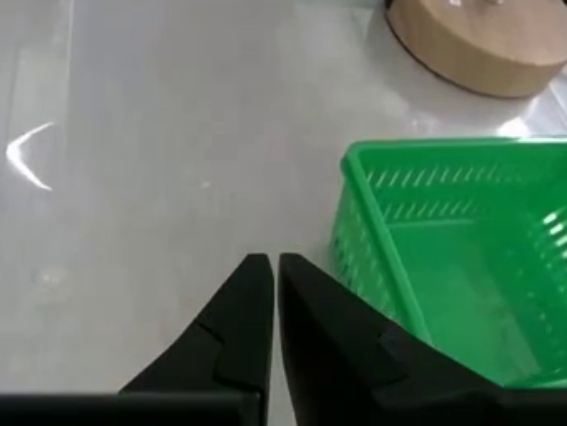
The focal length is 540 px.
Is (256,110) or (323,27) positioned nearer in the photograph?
(256,110)

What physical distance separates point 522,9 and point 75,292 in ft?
1.21

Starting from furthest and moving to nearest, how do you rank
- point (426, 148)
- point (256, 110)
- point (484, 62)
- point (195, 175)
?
point (484, 62) → point (256, 110) → point (195, 175) → point (426, 148)

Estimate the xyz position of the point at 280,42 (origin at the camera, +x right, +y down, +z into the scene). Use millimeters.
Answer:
(-3, -115, 362)

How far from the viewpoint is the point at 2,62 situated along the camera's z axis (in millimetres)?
284

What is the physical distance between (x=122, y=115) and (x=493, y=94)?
10.13 inches

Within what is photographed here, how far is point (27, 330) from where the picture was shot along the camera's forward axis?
0.703 feet

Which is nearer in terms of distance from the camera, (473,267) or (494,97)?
(473,267)

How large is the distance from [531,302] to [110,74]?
0.26m

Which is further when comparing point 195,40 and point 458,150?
point 195,40

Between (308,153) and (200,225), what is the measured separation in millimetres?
83

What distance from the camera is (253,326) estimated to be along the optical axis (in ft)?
0.24

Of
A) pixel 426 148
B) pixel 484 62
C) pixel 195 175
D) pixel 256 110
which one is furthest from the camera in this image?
pixel 484 62

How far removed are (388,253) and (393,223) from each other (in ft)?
0.26

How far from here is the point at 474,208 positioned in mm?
305

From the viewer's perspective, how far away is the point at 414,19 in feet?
1.26

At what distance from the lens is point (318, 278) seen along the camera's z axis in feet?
0.31

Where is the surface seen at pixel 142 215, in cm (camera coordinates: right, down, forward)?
(-6.9, 0.1, 25.9)

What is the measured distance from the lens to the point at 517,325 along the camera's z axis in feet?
0.94

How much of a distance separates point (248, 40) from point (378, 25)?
10.9 centimetres

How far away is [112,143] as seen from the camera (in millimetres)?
276

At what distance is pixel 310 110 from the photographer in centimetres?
33.3

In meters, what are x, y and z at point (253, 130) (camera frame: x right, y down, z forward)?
(-0.018, -0.048, 0.311)
